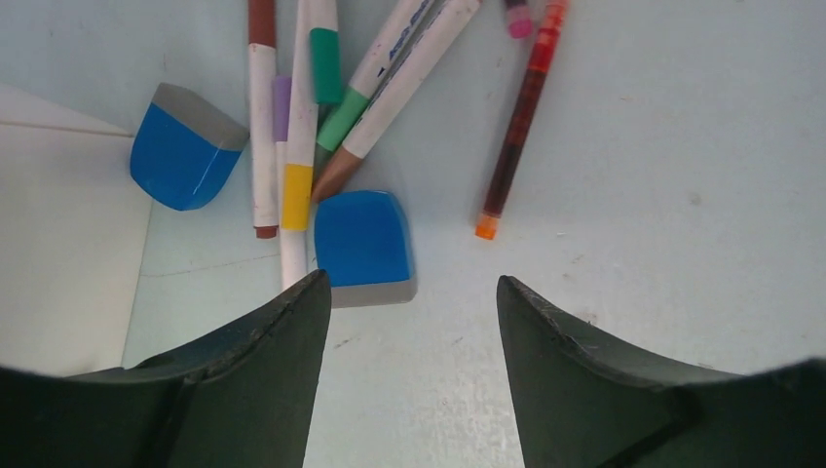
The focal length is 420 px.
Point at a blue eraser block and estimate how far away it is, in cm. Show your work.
Location: (190, 140)
Opposite edges: (157, 200), (208, 104)
Size in pixels = sqrt((208 - 157)^2 + (200 - 104)^2) = 109 px
True size ≈ 5.3 cm
Distance = focal length * true size / size in pixels = 420 * 5.3 / 109 = 20.4 cm
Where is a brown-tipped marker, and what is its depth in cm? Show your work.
Location: (342, 166)
Opposite edges: (317, 202), (351, 153)
Size in pixels = sqrt((351 - 317)^2 + (202 - 153)^2) = 60 px
True size ≈ 2.8 cm
Distance = focal length * true size / size in pixels = 420 * 2.8 / 60 = 19.6 cm
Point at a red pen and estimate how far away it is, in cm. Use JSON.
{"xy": [520, 112], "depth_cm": 18.1}
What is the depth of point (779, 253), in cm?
17.8
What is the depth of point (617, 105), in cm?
18.1
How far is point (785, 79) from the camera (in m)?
0.169
